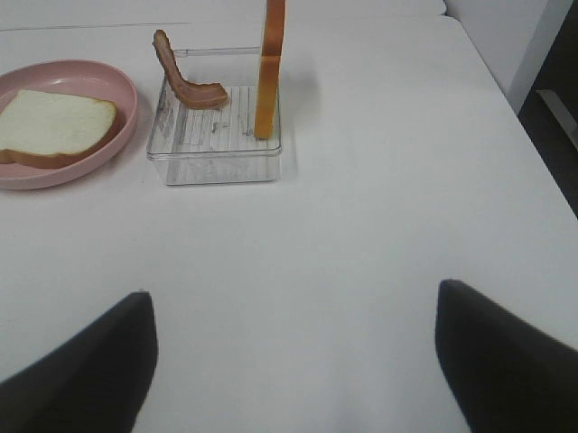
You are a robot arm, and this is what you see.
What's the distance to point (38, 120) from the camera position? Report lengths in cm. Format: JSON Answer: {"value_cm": 50.4}
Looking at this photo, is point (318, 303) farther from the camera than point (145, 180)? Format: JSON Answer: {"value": false}
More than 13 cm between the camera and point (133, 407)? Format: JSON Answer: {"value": false}
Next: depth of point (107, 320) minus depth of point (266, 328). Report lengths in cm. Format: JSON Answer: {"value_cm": -26.9}
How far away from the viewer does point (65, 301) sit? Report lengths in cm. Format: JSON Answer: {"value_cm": 38.8}
